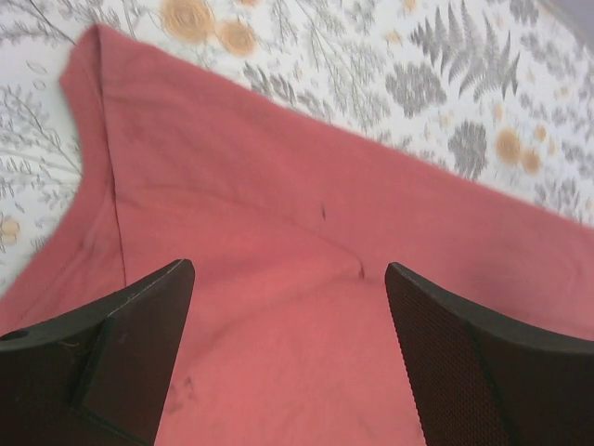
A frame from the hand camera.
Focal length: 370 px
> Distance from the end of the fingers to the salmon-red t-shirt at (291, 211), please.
roughly 161 millimeters
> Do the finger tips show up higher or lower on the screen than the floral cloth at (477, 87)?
The finger tips are lower in the photo.
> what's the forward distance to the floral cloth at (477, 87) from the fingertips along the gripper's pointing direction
The floral cloth: 283 millimeters.
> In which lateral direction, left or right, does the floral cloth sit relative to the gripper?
Right, that's it.
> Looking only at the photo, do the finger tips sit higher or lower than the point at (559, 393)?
In the photo, the finger tips appear higher than the point at (559, 393).
